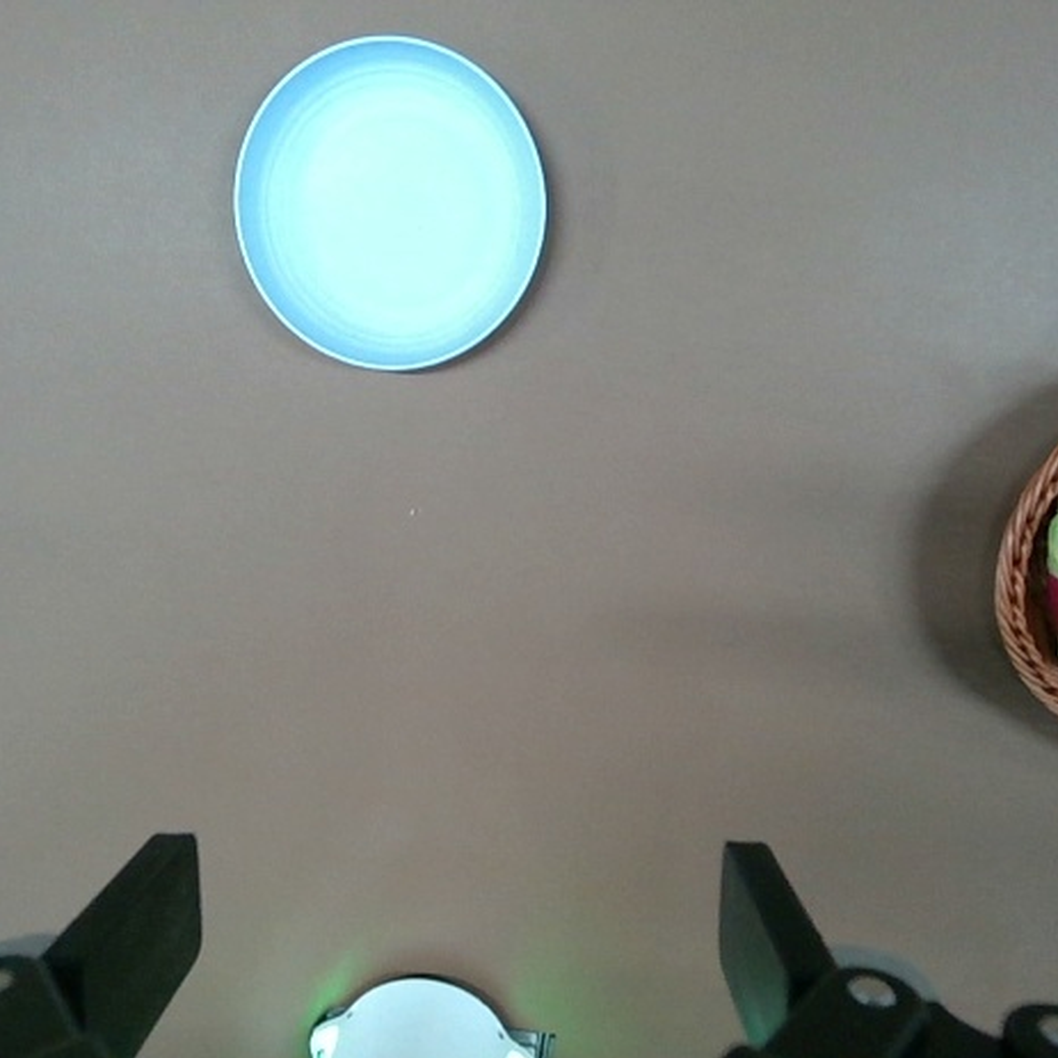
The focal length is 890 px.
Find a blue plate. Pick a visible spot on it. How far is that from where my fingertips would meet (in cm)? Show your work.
Where the fingertips would meet: at (461, 893), depth ≈ 16.4 cm
Blue plate: at (391, 202), depth ≈ 57.0 cm
Forward = object depth - fingertip depth = 57.0 - 16.4 = 40.6 cm
Right of the fingertips ≈ -7.0 cm
Down from the fingertips ≈ -29.2 cm
Distance = sqrt(forward^2 + right^2 + down^2) = sqrt(40.6^2 + (-7.0)^2 + (-29.2)^2) = 50.5 cm
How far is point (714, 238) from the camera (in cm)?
57.2
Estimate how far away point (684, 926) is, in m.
0.701
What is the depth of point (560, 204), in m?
0.572
